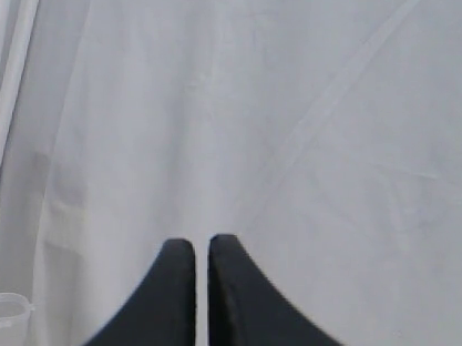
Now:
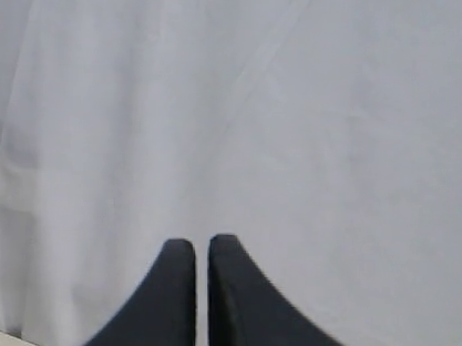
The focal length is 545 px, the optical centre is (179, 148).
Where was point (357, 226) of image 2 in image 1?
[429, 296]
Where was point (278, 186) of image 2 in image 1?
[340, 244]
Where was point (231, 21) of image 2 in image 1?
[291, 61]
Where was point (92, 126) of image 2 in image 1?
[140, 165]
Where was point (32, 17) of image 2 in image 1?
[81, 49]
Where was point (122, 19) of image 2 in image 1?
[174, 54]
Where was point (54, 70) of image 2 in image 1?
[103, 106]
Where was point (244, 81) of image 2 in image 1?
[304, 127]
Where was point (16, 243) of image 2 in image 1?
[62, 280]
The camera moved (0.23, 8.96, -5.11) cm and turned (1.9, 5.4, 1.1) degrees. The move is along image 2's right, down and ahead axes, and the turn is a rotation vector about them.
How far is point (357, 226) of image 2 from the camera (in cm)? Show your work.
In image 1: (429, 296)
Lens distortion: small
Without the rotation = (429, 296) rotated by (-1.9, -5.4, -1.1) degrees = (374, 305)
Parallax in y = 305 − 226 = 79 px
Pixels from centre = 305 − 148 = 157 px
Depth = (focal length × move down − pixels from centre × move ahead) / parallax = (545 × 8.96 − 157 × (-5.11)) / 79 = (4883.2 − (-802.27)) / 79 = 5685.47 / 79 = 72.0 cm
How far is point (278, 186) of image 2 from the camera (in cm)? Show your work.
In image 1: (340, 244)
Lens distortion: small
Without the rotation = (340, 244) rotated by (-1.9, -5.4, -1.1) degrees = (288, 258)
Parallax in y = 258 − 186 = 72 px
Pixels from centre = 258 − 148 = 110 px
Depth = (focal length × move down − pixels from centre × move ahead) / parallax = (545 × 8.96 − 110 × (-5.11)) / 72 = (4883.2 − (-562.1)) / 72 = 5445.3 / 72 = 75.6 cm
